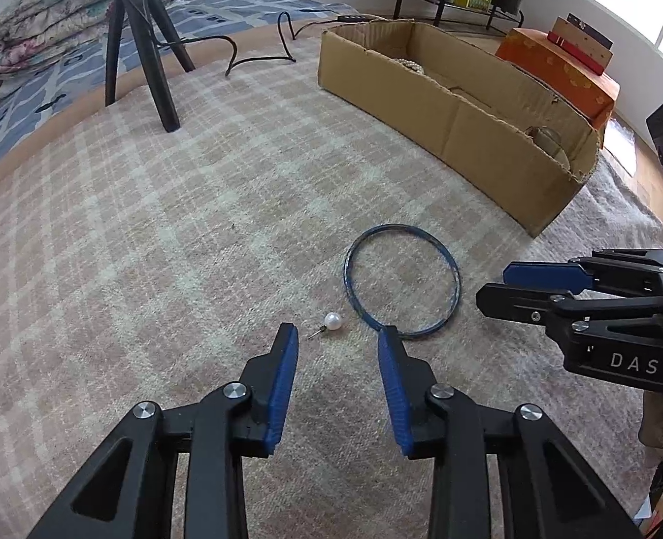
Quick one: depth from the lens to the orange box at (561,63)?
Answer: 91.5 centimetres
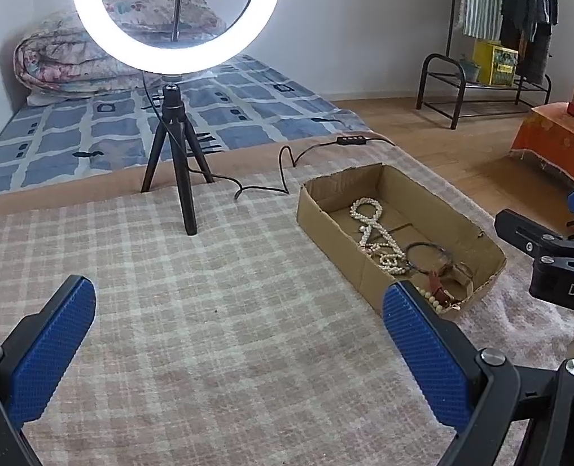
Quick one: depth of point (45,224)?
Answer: 43.7 centimetres
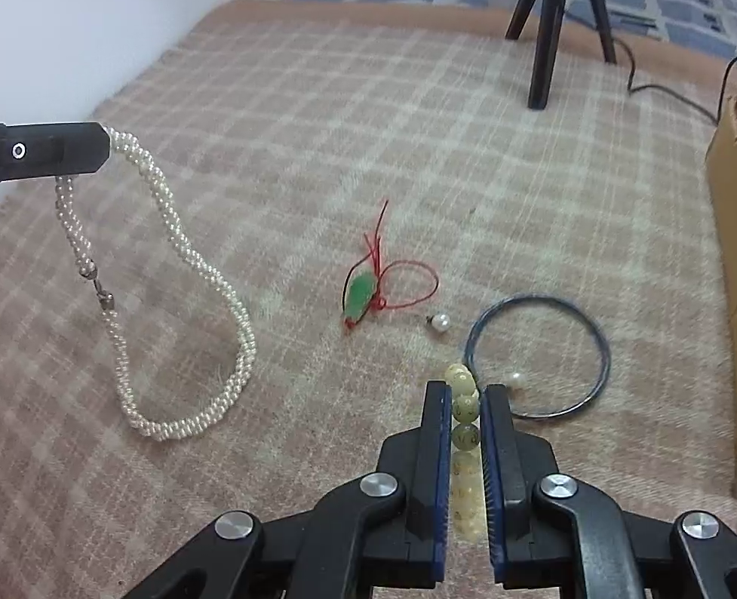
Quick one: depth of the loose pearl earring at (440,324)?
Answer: 22.8 centimetres
